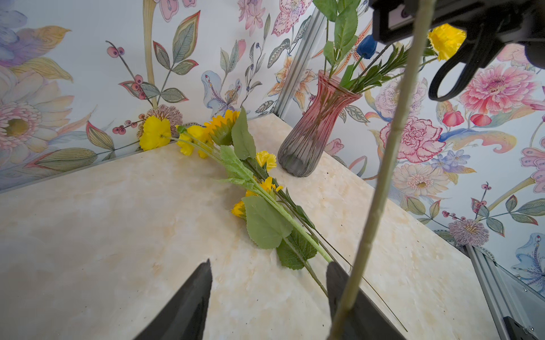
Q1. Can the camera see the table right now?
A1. Yes

